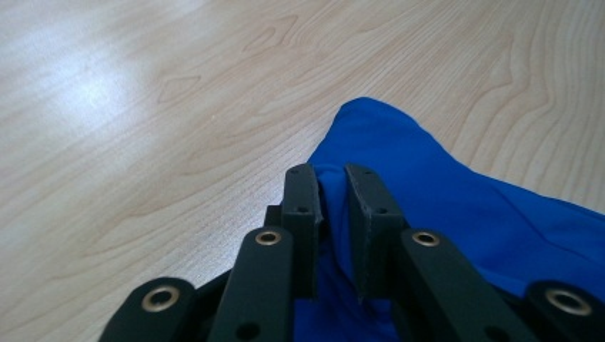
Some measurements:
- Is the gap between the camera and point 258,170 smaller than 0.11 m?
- no
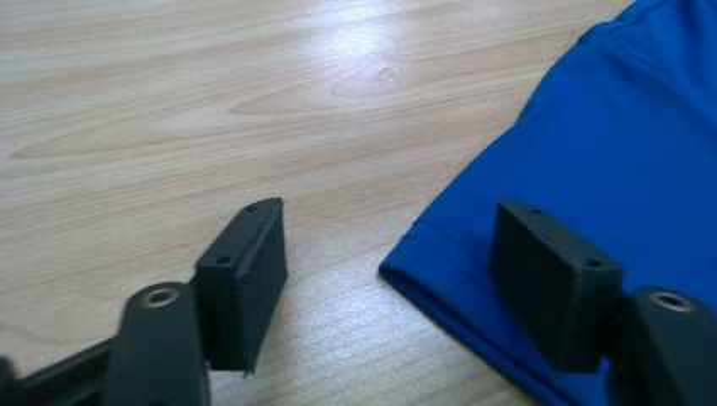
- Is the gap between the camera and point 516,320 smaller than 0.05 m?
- no
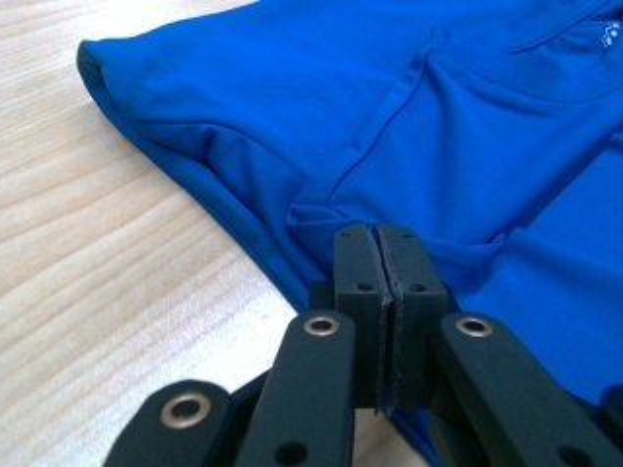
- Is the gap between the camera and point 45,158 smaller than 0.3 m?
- yes
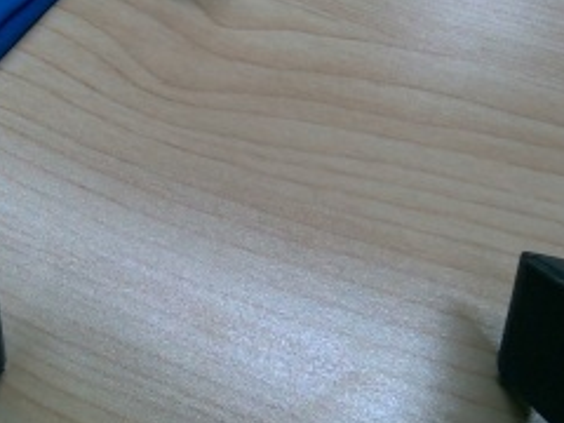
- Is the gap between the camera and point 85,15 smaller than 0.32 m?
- yes
